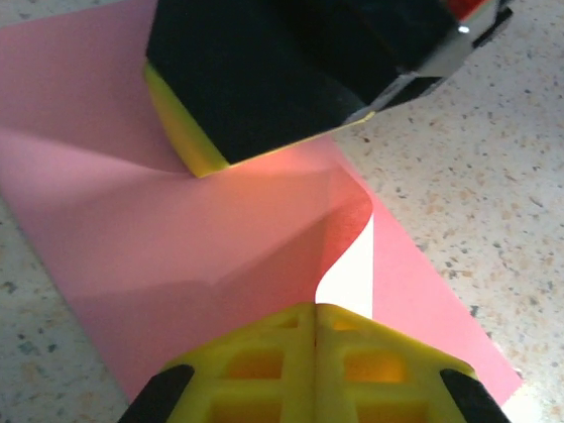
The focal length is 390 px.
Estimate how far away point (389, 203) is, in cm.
14.4
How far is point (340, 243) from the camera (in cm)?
13.5
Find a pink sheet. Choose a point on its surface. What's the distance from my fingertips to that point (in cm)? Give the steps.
Where the fingertips would meet: pixel (315, 326), depth ≈ 9.3 cm
Pink sheet: pixel (164, 258), depth ≈ 12.2 cm
Ahead = object depth - fingertip depth = 12.2 - 9.3 = 2.9 cm
Right of the fingertips ≈ -4.6 cm
Down from the fingertips ≈ -1.0 cm
Total distance = √(ahead² + right² + down²) = √(2.9² + (-4.6)² + (-1.0)²) = 5.5 cm
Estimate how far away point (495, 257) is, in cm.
14.6
